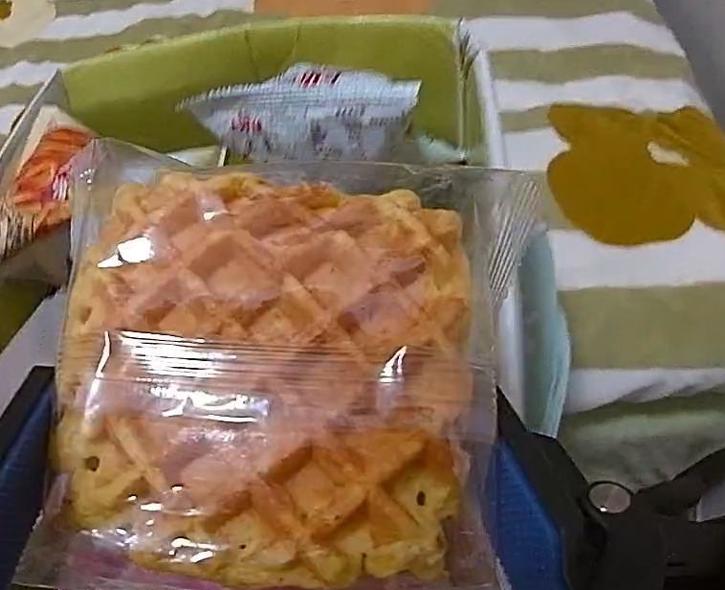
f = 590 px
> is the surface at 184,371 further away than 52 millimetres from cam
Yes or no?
Yes.
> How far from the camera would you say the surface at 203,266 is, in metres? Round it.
Roughly 0.10 metres.
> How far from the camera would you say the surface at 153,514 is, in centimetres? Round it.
Its depth is about 8 centimetres.
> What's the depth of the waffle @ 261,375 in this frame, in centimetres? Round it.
Approximately 9 centimetres.
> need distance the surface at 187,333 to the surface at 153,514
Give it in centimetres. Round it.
About 3 centimetres.
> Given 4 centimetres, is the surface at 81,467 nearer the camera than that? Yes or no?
No.
